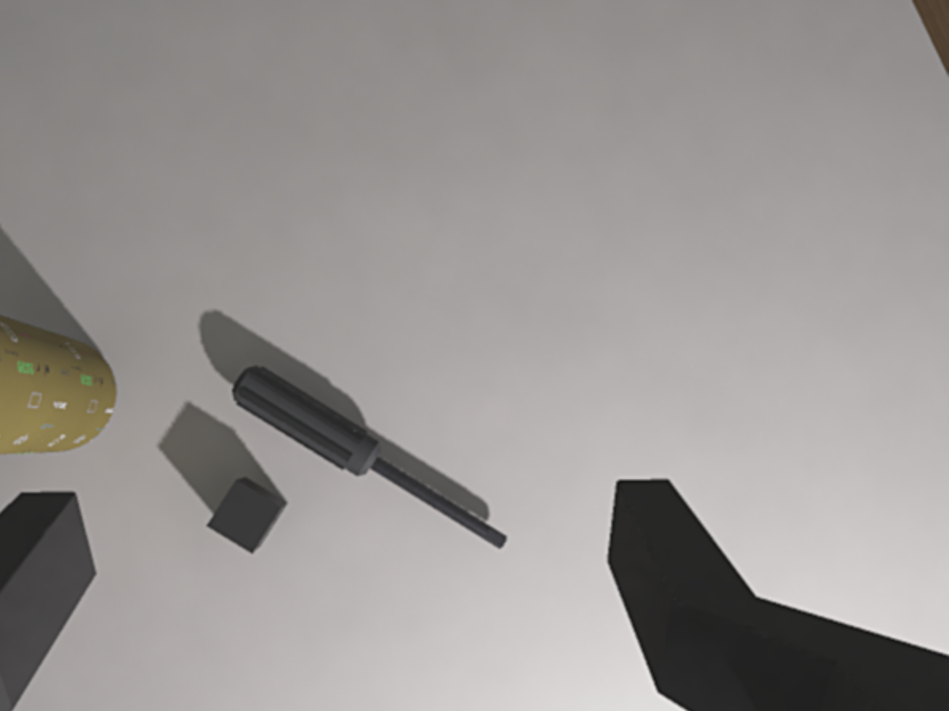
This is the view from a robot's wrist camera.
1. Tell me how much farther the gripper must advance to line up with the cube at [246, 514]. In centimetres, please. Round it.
18
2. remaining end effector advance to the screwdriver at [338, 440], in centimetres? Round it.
20
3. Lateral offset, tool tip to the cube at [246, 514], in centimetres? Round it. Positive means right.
-7
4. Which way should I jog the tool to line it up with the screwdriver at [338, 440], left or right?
left
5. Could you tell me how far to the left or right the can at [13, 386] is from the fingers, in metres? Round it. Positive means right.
-0.13
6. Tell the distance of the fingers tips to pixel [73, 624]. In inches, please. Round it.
11
